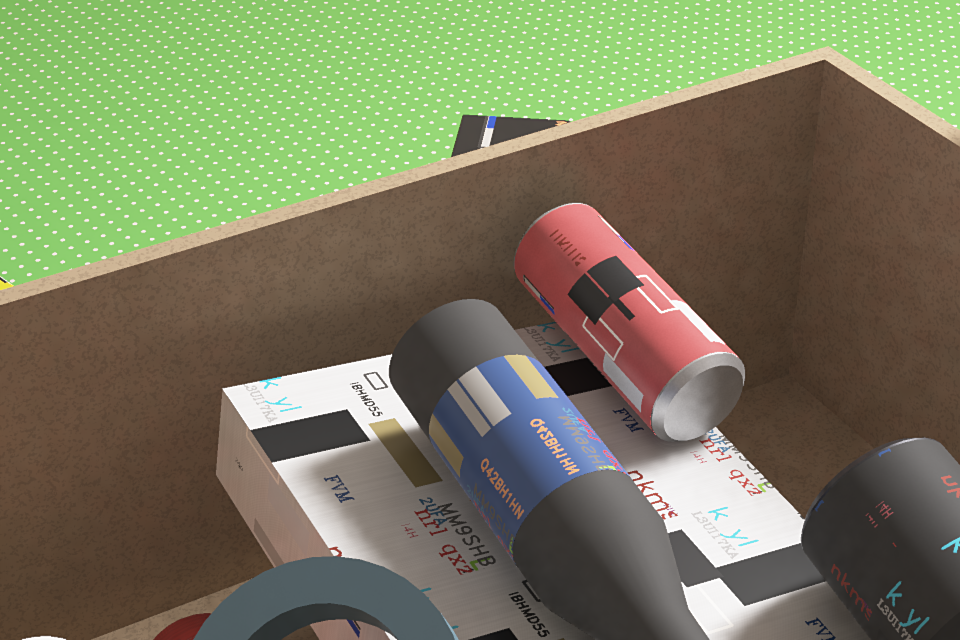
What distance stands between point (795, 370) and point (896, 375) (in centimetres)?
9.9

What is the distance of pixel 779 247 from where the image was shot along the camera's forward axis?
1.052 metres

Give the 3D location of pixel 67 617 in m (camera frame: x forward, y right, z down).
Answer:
(0.925, -0.210, 0.152)

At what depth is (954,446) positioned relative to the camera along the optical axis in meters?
0.992

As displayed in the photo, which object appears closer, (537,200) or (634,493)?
(634,493)

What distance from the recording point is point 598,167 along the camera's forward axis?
0.948 metres

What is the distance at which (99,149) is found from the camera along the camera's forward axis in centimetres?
320.1

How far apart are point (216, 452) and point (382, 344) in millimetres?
101

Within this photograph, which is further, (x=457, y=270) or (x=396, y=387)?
(x=457, y=270)

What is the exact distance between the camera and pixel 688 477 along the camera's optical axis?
2.770 ft

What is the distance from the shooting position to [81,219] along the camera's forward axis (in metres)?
3.016

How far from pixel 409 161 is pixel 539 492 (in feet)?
8.048

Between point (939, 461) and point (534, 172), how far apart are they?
0.277 metres

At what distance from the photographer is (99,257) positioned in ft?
9.591

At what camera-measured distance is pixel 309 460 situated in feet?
2.675

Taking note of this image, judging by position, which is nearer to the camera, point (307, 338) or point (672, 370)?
point (672, 370)

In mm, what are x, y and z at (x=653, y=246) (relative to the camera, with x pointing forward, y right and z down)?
(999, 96, -40)
